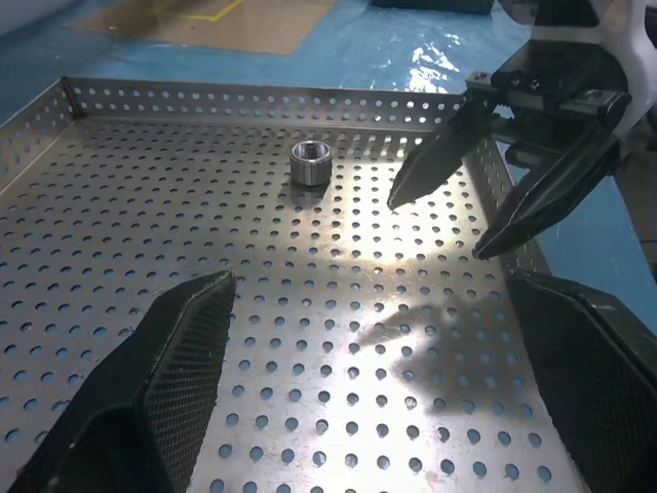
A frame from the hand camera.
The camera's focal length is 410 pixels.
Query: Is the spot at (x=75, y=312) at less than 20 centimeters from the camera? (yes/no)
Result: No.
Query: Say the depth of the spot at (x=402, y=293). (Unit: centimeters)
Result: 26.0 centimeters.
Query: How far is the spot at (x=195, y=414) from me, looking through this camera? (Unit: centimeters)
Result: 7.4 centimeters.
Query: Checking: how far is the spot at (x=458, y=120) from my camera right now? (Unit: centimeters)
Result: 21.7 centimeters.
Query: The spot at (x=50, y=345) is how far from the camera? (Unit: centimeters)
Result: 23.2 centimeters.
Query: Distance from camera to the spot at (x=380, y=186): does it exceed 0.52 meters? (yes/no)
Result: No.
